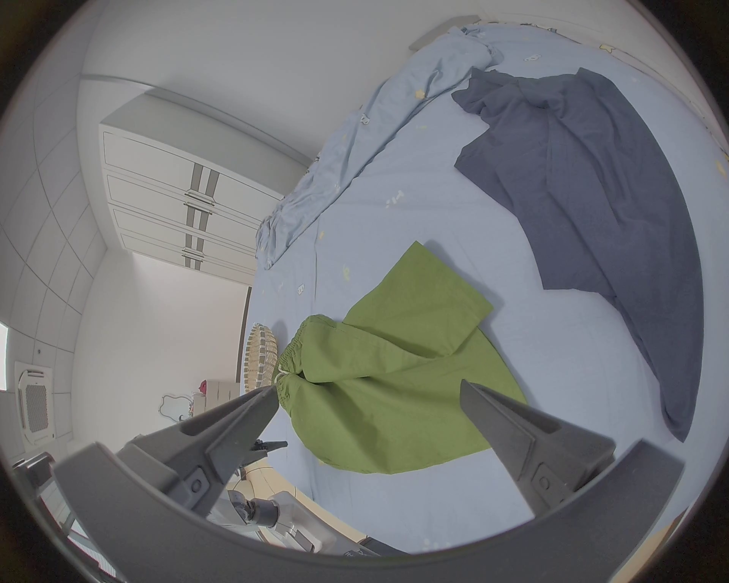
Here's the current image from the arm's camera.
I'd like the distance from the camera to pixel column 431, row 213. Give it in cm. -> 32.2 centimetres
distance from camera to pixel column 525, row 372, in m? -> 0.168 metres
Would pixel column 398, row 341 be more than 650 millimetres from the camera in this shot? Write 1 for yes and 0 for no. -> 0
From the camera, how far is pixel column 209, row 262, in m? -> 1.777 metres
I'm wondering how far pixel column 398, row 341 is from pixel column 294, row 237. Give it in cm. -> 70.8 centimetres
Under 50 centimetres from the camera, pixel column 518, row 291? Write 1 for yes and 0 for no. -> 1
